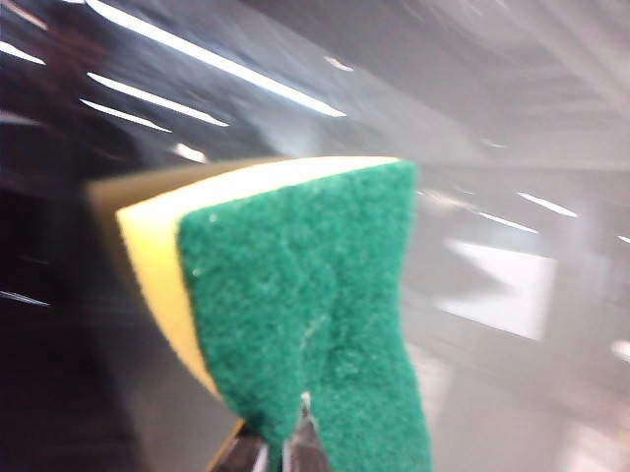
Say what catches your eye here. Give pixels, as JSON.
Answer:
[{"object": "dark glass", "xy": [492, 147]}, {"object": "sponge", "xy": [296, 296]}]

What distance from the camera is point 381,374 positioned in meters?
0.105

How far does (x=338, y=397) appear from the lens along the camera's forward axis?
0.333ft

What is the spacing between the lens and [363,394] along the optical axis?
0.341 ft

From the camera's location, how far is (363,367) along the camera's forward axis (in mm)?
104
